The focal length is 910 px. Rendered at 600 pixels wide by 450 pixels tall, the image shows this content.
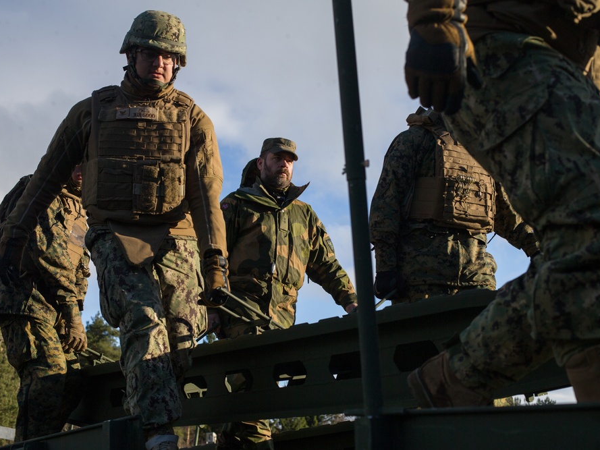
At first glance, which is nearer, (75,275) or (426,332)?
(426,332)

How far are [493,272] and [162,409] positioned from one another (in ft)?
9.94

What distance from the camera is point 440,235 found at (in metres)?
6.56

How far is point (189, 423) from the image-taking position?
5.85 metres

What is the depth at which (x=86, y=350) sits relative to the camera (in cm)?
768

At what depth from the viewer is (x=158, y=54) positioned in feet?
19.3

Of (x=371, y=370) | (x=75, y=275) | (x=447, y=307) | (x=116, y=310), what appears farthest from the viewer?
(x=75, y=275)

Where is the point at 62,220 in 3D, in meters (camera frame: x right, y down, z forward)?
(-1.95, -0.03, 7.50)

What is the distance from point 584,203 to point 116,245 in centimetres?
332

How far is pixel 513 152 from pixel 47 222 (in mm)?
5147

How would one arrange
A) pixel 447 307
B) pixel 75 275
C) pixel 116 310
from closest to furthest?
1. pixel 447 307
2. pixel 116 310
3. pixel 75 275

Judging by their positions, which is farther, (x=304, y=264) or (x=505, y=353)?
(x=304, y=264)

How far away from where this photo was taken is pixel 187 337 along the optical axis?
5.59 m

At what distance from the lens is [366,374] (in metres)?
2.76

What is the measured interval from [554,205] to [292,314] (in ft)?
16.9

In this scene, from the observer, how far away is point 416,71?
299 centimetres

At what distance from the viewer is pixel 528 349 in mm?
2982

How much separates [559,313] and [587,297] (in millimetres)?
97

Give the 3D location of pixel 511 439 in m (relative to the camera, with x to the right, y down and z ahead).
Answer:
(0.56, 0.57, 2.42)

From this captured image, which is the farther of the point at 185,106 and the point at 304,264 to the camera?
the point at 304,264

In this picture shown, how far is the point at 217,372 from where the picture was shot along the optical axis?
5.77 m

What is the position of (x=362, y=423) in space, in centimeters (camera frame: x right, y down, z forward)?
(19, 60, 274)

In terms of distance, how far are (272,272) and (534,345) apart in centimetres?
469
